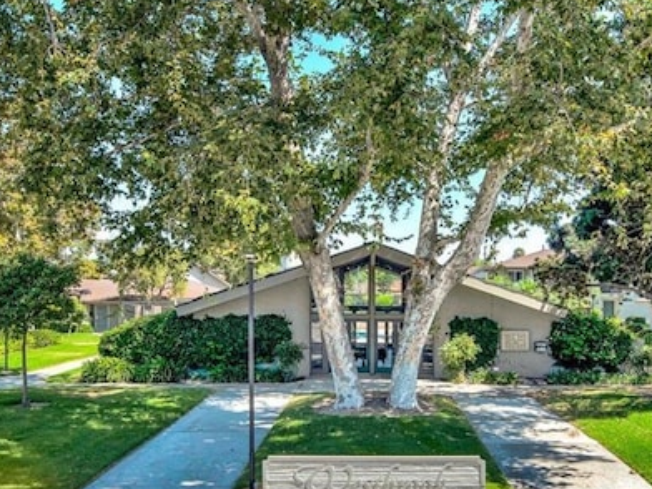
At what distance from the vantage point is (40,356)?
31131 millimetres

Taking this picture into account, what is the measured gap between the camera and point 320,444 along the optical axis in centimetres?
1333

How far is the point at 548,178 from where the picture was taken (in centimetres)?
1545

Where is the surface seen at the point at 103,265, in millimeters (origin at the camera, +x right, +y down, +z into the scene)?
(-5296, 514, 16328)

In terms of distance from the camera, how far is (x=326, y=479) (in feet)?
23.4

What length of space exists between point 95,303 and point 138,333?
26.0 m

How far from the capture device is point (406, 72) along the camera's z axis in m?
11.8

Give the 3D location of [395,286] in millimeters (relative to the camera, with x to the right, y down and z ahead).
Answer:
(2747, 1688, 26260)

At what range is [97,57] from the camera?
12.8 meters

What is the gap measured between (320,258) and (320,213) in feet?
3.79

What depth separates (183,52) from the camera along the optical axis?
13.6m

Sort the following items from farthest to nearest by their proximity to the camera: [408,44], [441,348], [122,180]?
1. [441,348]
2. [122,180]
3. [408,44]

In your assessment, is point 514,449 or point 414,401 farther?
point 414,401

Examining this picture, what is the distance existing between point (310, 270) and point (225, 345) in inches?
315

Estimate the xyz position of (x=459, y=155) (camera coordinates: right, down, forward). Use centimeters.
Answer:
(316, -208, 1568)

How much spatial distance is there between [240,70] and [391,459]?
11.7m

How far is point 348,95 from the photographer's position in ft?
39.4

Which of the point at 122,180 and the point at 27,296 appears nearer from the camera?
the point at 122,180

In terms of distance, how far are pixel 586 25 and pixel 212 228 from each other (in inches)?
296

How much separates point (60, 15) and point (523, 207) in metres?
11.5

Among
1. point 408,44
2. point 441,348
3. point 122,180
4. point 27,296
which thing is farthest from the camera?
point 441,348

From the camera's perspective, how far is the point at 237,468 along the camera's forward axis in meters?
12.1

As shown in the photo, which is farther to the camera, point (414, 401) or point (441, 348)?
point (441, 348)
